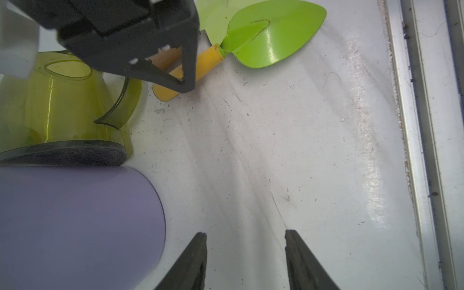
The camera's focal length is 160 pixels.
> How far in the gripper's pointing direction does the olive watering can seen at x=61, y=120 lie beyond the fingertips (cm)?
Still 10 cm.
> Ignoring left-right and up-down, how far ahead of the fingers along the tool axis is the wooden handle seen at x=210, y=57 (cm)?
Around 13 cm to go.
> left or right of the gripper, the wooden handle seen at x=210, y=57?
My answer: left.
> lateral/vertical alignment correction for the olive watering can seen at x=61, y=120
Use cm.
That's 18 cm left and 3 cm up.
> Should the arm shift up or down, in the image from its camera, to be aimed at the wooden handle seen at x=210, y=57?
The answer is up.
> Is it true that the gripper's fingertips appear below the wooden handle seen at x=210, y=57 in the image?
Yes.
